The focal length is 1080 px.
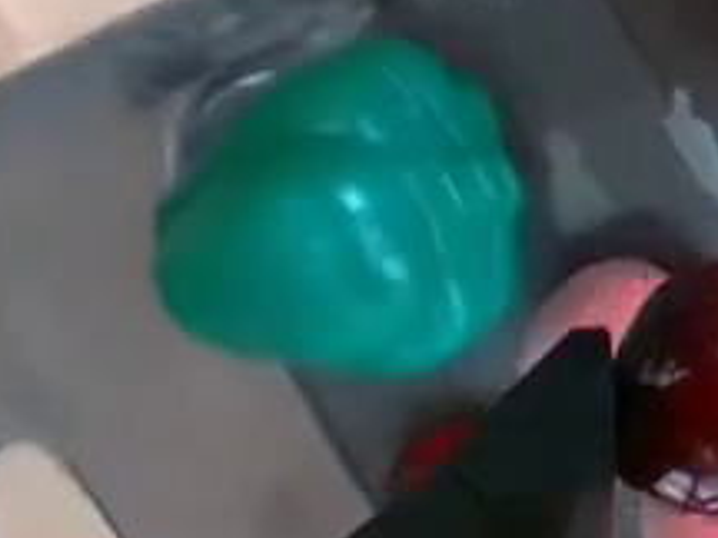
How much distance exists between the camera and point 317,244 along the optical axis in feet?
0.480

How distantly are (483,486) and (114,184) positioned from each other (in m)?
0.144

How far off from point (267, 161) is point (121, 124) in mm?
62

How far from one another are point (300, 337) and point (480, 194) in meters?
0.033

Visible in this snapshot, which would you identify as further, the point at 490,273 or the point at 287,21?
the point at 287,21

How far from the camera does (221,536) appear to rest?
23.1cm

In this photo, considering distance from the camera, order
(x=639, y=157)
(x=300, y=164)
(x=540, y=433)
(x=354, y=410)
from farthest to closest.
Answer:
(x=354, y=410) → (x=639, y=157) → (x=300, y=164) → (x=540, y=433)

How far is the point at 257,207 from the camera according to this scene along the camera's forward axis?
0.147 meters

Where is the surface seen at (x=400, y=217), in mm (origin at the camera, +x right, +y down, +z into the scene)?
(6, -7, 143)

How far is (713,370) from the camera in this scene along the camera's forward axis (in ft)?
0.275

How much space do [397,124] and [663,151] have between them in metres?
0.054

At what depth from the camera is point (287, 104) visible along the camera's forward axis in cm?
14.8

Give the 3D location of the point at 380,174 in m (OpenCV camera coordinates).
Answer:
(0.003, -0.012, 0.141)

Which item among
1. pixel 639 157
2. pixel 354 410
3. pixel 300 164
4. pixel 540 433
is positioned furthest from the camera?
pixel 354 410

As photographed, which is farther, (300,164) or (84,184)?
(84,184)

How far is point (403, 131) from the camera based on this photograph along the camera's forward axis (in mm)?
141

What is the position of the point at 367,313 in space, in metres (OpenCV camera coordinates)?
(0.002, 0.006, 0.151)

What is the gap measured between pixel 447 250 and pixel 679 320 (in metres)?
0.060

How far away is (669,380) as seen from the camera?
0.086 m

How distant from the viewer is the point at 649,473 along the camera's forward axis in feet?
0.291

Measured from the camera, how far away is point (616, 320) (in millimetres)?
156

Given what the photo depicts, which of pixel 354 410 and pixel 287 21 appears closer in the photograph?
pixel 287 21

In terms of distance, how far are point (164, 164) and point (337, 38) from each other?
0.041 m
